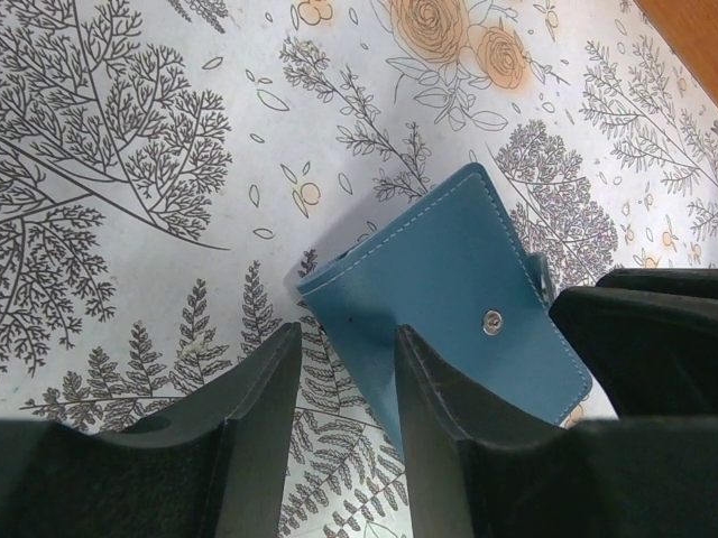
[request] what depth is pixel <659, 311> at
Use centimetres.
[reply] 11.6
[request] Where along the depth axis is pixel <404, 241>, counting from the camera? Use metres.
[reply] 0.154
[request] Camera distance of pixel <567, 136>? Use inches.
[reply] 9.1
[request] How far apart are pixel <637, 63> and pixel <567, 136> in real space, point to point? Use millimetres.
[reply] 81
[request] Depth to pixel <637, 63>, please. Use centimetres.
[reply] 26.5
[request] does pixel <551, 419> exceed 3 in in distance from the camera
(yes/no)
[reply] yes
